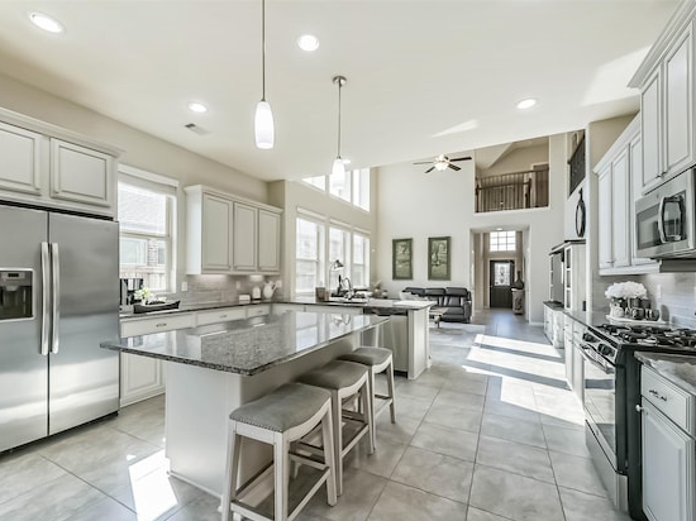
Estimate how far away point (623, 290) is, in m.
2.786
